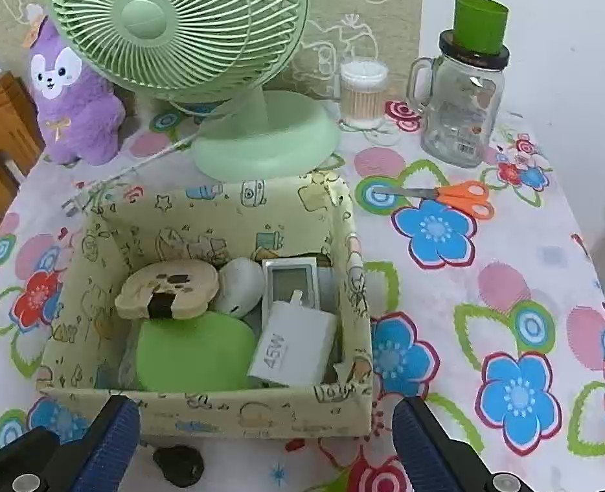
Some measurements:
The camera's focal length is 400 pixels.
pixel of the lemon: Not visible
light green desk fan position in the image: x=175, y=3
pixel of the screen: x=291, y=279
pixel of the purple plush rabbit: x=71, y=97
